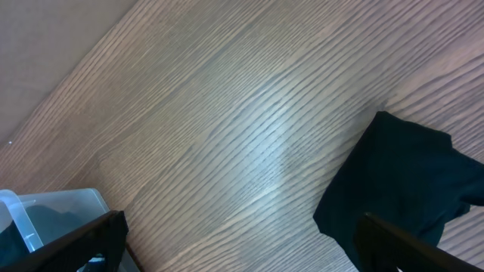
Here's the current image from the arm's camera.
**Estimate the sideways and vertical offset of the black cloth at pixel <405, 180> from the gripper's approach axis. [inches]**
7.4 inches right and 3.6 inches down.

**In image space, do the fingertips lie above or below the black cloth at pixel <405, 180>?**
Below.

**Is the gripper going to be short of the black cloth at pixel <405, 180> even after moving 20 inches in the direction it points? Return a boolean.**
False

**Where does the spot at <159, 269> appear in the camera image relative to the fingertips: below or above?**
Below.

